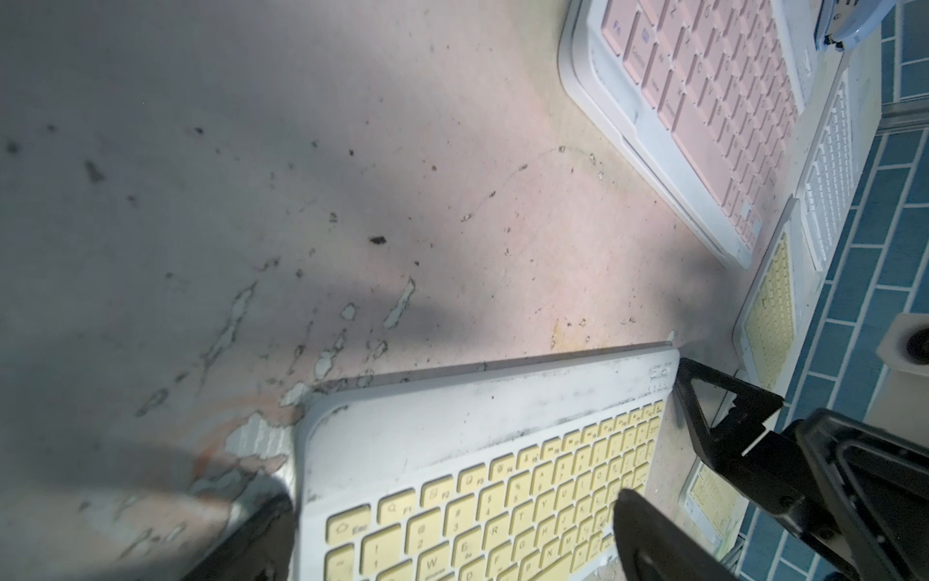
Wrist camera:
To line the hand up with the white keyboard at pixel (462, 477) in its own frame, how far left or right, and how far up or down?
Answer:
Go 0.3 centimetres right and 2.3 centimetres down.
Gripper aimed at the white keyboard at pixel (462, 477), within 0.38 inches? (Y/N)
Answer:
N
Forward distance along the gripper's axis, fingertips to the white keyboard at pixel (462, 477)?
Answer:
The white keyboard at pixel (462, 477): 2.3 centimetres.
